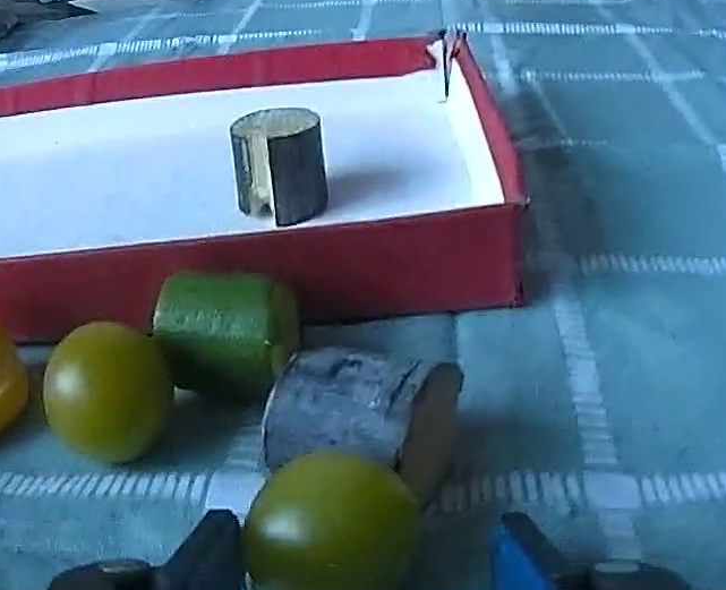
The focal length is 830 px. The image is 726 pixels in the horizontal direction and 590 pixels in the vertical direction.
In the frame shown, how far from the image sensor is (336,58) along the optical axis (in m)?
0.408

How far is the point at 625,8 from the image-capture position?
60.2cm

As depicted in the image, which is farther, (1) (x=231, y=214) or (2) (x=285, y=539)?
(1) (x=231, y=214)

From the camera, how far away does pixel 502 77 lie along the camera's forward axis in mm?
460

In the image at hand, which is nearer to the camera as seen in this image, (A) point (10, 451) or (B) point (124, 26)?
(A) point (10, 451)

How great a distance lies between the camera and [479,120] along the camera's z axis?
13.18 inches

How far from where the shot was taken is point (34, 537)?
0.617 feet

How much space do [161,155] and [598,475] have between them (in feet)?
0.867

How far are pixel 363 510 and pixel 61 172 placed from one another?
285 mm

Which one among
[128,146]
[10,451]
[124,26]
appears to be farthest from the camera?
[124,26]

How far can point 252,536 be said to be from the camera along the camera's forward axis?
153 mm

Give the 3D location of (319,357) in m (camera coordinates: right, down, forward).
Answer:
(-0.010, 0.014, 0.191)

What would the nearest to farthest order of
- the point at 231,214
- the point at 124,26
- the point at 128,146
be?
the point at 231,214
the point at 128,146
the point at 124,26

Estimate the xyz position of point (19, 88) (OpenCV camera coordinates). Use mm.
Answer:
(-178, -108, 407)

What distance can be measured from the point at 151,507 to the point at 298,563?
0.203 feet

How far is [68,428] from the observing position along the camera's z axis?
0.652 feet

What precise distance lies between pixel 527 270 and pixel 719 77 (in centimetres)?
26.4

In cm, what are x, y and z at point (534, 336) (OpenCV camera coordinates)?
(5.1, 1.2, 24.9)

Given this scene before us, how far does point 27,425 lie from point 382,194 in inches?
6.58

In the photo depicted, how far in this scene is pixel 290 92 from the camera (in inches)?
16.16

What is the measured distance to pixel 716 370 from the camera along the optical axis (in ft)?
0.751

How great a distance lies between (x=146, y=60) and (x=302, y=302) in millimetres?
362
